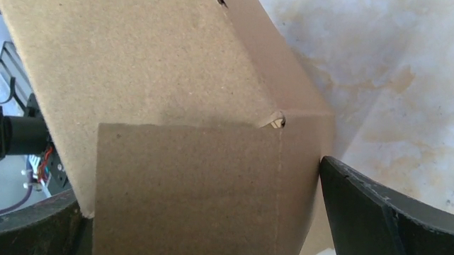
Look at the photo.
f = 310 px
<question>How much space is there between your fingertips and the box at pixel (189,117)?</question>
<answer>about 69 mm</answer>
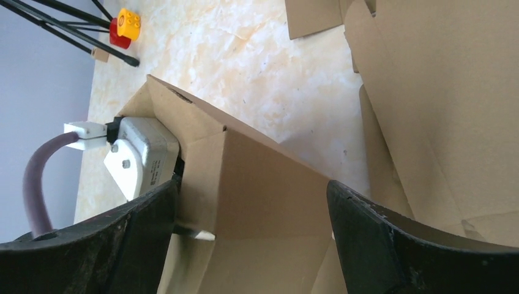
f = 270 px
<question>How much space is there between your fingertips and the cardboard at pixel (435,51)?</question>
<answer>about 193 mm</answer>
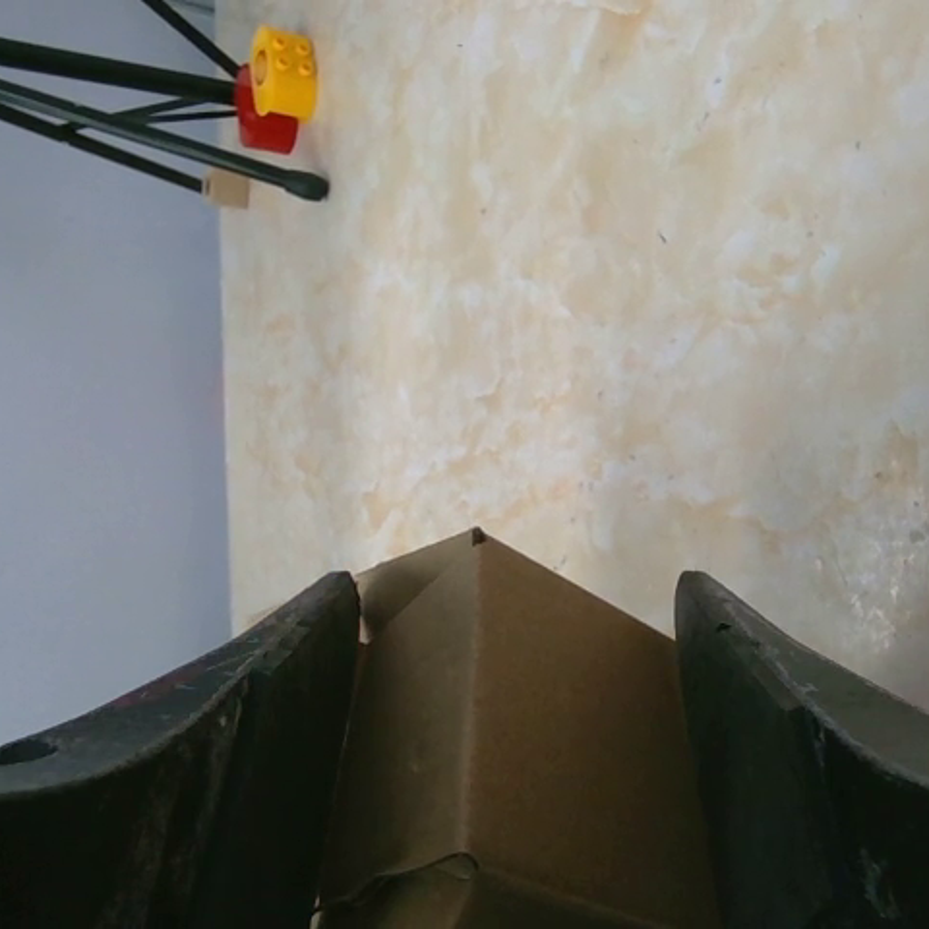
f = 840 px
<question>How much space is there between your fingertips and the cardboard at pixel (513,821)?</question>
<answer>about 50 mm</answer>
